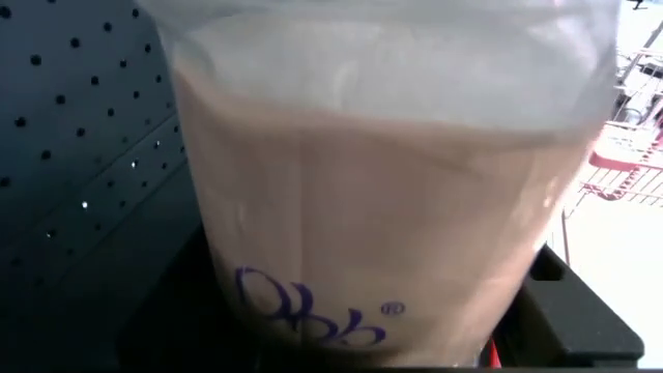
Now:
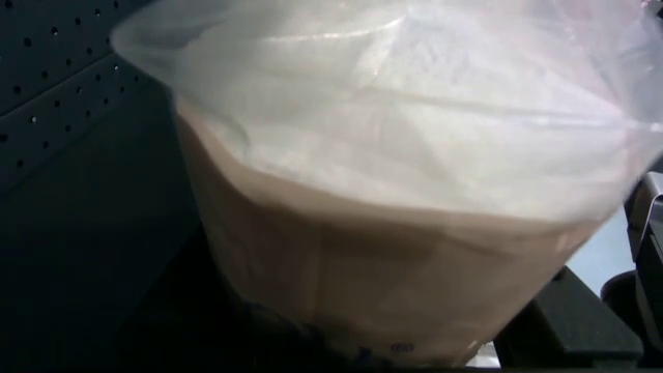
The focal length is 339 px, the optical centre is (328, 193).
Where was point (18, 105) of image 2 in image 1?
[172, 116]
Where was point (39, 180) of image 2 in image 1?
[180, 179]
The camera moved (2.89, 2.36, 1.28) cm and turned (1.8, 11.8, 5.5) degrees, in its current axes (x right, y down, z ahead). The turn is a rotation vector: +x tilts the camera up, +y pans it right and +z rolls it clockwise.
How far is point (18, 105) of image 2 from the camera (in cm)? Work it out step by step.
In image 1: (172, 116)
Lens distortion: small
Corrected for the turn = (172, 116) rotated by (-1.8, -11.8, -5.5) degrees = (71, 139)
Shift in x = 71 - 18 = 53 px
Pixels from centre = 71 - 328 = -257 px
Depth = (focal length * move right - pixels from centre * move ahead) / shift = (339 * 2.89 - (-257) * 1.28) / 53 = (979.71 - (-328.96)) / 53 = 1308.67 / 53 = 24.7 cm
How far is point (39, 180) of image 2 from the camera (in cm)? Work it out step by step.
In image 1: (180, 179)
Lens distortion: small
Corrected for the turn = (180, 179) rotated by (-1.8, -11.8, -5.5) degrees = (87, 208)
Shift in x = 87 - 39 = 48 px
Pixels from centre = 87 - 328 = -241 px
Depth = (focal length * move right - pixels from centre * move ahead) / shift = (339 * 2.89 - (-241) * 1.28) / 48 = (979.71 - (-308.48)) / 48 = 1288.19 / 48 = 26.8 cm
